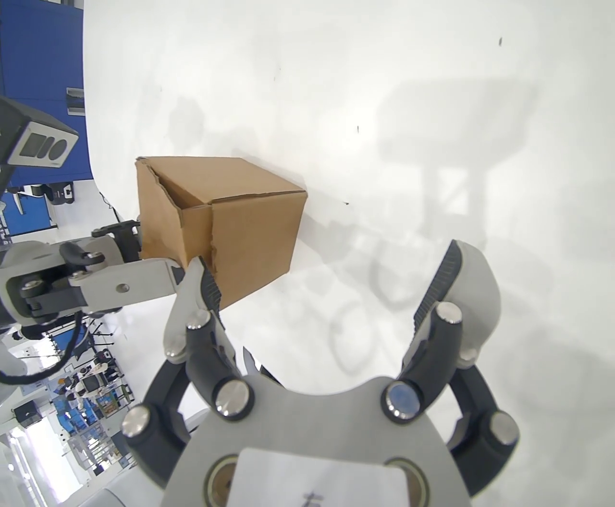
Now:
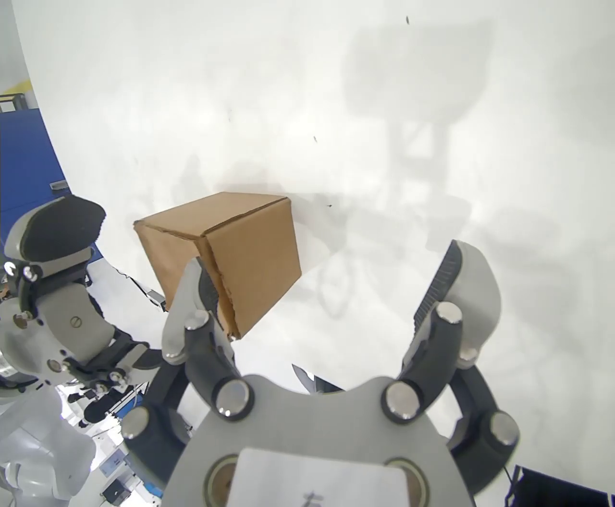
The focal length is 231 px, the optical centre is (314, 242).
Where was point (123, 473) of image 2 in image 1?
[40, 396]
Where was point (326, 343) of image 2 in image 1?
[290, 342]
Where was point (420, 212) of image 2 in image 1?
[433, 247]
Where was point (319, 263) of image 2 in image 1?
[312, 262]
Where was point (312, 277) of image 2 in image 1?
[300, 274]
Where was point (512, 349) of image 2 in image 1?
hidden
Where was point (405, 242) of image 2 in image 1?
[408, 271]
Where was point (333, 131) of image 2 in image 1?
[377, 135]
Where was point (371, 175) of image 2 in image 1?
[399, 192]
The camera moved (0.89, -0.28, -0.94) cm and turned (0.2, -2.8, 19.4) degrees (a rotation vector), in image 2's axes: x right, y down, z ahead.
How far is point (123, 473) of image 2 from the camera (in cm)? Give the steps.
Match in image 1: (40, 396)
Lens distortion: too large to triangulate
Estimated depth ≈ 340.2 cm
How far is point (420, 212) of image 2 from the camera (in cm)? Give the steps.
Match in image 1: (433, 247)
Lens distortion: small
Without the rotation = (433, 247) rotated by (-0.2, 2.8, -19.4) degrees = (442, 205)
Disparity in x = 442 − 420 = 22 px
Pixels from centre = 442 − 314 = 128 px
Depth = (focal length × move right − pixels from centre × move ahead) ÷ disparity = (231 × 0.89 − 128 × (-0.94)) ÷ 22 = (205.59 − (-120.32)) ÷ 22 = 325.91 ÷ 22 = 14.8 cm
